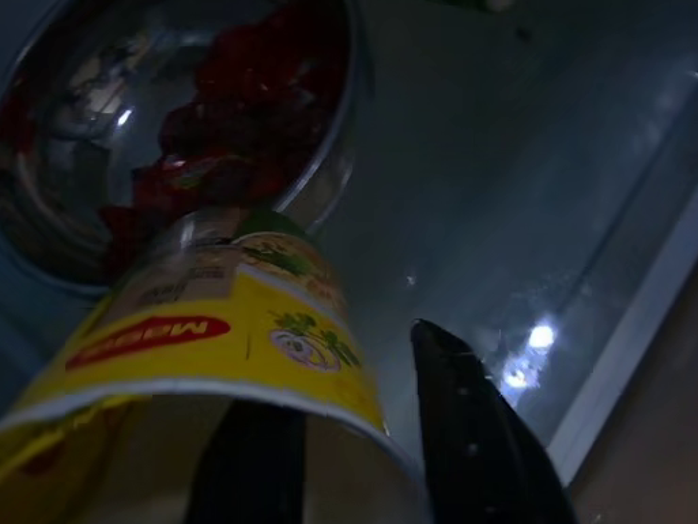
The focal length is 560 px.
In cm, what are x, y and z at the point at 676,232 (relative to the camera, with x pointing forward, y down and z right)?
(20.2, -1.1, 11.7)

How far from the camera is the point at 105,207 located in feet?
0.800

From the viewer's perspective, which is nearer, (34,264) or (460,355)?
(460,355)

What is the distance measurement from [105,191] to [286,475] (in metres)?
0.213

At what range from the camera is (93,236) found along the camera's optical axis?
23.7 centimetres

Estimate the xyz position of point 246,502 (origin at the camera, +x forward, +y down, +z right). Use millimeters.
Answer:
(66, 29, -12)

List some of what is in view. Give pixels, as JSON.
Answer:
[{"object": "yellow cup", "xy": [184, 410]}]

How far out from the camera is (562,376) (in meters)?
0.205

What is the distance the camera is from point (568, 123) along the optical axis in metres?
0.238

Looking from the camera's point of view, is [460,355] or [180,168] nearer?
[460,355]

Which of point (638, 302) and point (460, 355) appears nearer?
point (460, 355)

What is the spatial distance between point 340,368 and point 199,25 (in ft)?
0.731

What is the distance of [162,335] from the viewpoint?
7.7 centimetres

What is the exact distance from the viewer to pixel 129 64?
10.02 inches

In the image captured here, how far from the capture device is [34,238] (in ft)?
0.724

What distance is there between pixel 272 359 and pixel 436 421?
0.092ft

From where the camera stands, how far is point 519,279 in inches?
8.99

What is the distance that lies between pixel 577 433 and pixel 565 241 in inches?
3.05
